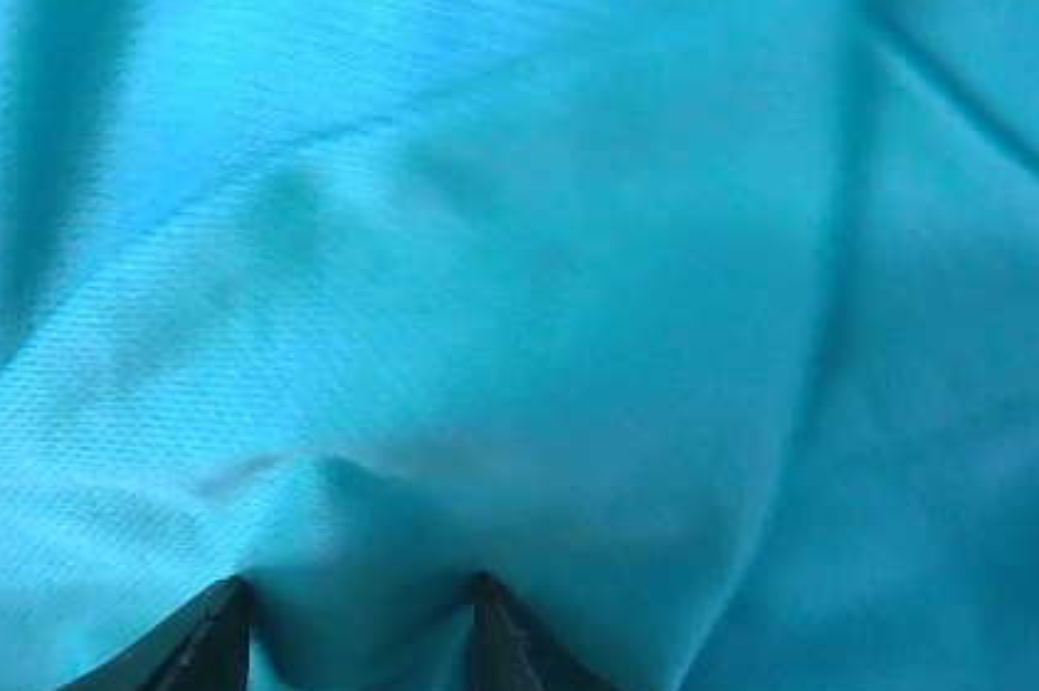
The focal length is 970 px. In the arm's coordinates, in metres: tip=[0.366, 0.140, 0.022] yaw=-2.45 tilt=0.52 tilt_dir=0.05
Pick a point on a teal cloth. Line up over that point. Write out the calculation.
Teal cloth: pixel (72, 257)
Where the gripper would land: (358, 601)
Gap right in the picture ≈ -0.044 m
Gap up in the picture ≈ 0.048 m
Picture right, in the arm's axes = (cos(yaw), sin(yaw)) = (cos(-2.45), sin(-2.45)) = (-0.770, -0.638)
Picture up, in the arm's axes = (-sin(yaw), cos(yaw)) = (0.638, -0.770)
Move = gap right × picture right + gap up × picture up = -0.044 × (-0.770, -0.638) + 0.048 × (0.638, -0.770) = (0.065, -0.009) m
Goal = tip + move = (0.366, 0.140) + (0.065, -0.009) = (0.431, 0.131) m
Distance to move = √(0.065² + (-0.009)²) = 0.066 m
Already lined up (within 0.02 m)? 0.066 ≥ 0.02, so no
